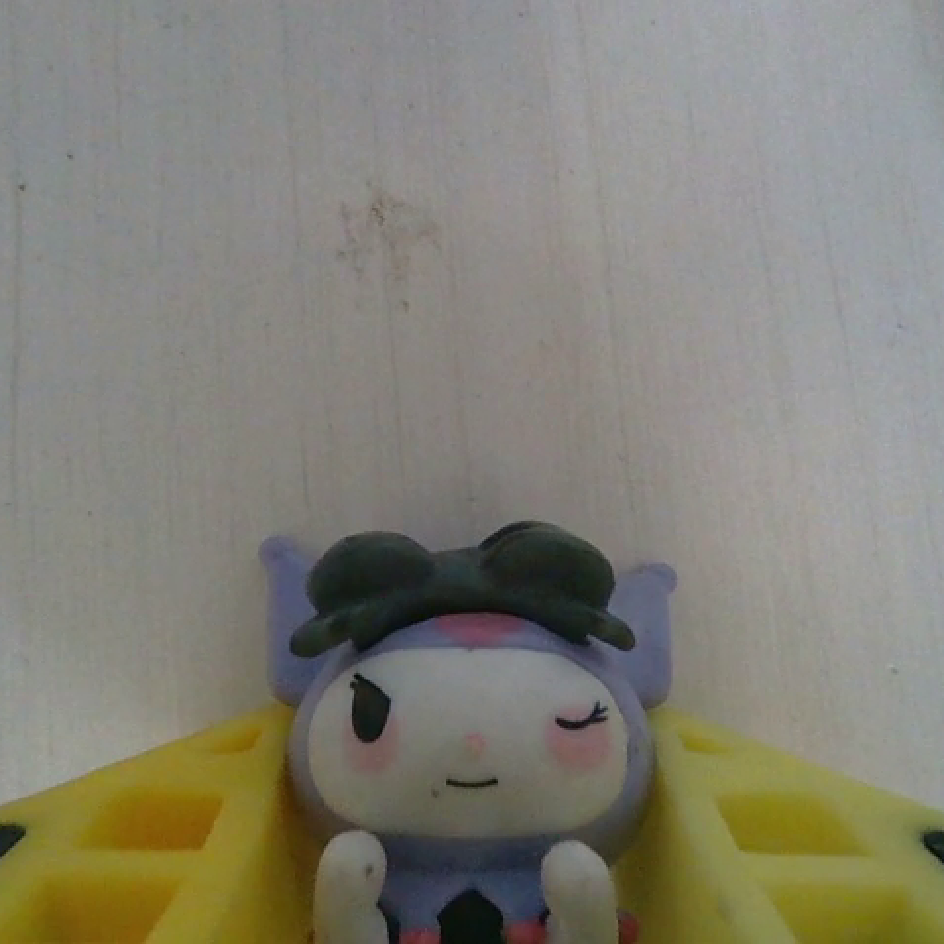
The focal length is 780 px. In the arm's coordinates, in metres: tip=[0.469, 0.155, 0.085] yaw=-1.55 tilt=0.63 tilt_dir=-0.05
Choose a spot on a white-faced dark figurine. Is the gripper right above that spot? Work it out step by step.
White-faced dark figurine: at (467, 734)
Where the gripper would land: (473, 748)
Offset right in the picture ≈ -0.003 m
Offset up in the picture ≈ 0.007 m
Picture right, in the arm's axes = (cos(yaw), sin(yaw)) = (cos(-1.55), sin(-1.55)) = (0.021, -1.000)
Picture up, in the arm's axes = (-sin(yaw), cos(yaw)) = (1.000, 0.021)
Move = offset right · picture right + offset up · picture up = -0.003 · (0.021, -1.000) + 0.007 · (1.000, 0.021) = (0.007, 0.003) m
Goal = tip + move = (0.469, 0.155) + (0.007, 0.003) = (0.476, 0.158) m
Length of the move = √(0.007² + 0.003²) = 0.008 m
Lined up (within 0.02 m)? 0.008 < 0.02, so yes
